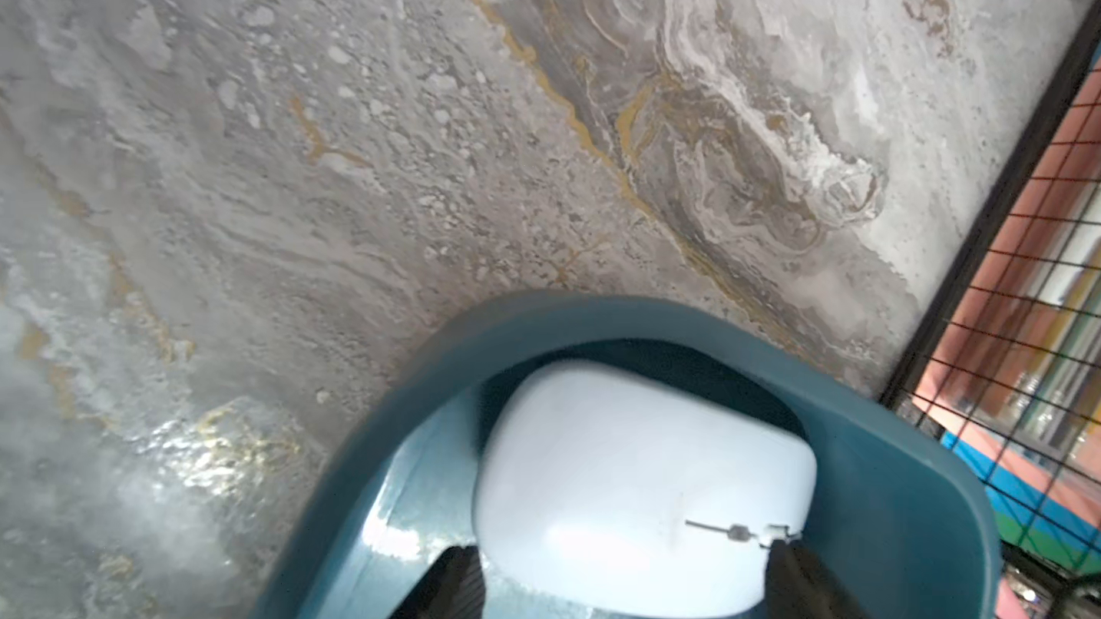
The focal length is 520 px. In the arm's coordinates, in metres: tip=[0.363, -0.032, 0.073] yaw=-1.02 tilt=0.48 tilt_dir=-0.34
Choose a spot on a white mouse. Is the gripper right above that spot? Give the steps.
White mouse: pixel (642, 499)
Where the gripper would land: (569, 459)
Error right in the image ≈ 0.018 m
Error up in the image ≈ -0.012 m
Image right, in the arm's axes = (cos(yaw), sin(yaw)) = (cos(-1.02), sin(-1.02)) = (0.523, -0.852)
Image up, in the arm's axes = (-sin(yaw), cos(yaw)) = (0.852, 0.523)
Move = error right × image right + error up × image up = 0.018 × (0.523, -0.852) + (-0.012) × (0.852, 0.523) = (-0.001, -0.022) m
Target = tip + move = (0.363, -0.032) + (-0.001, -0.022) = (0.362, -0.054) m
Distance to move = √((-0.001)² + (-0.022)²) = 0.022 m
Lined up (within 0.02 m)? 0.022 ≥ 0.02, so no
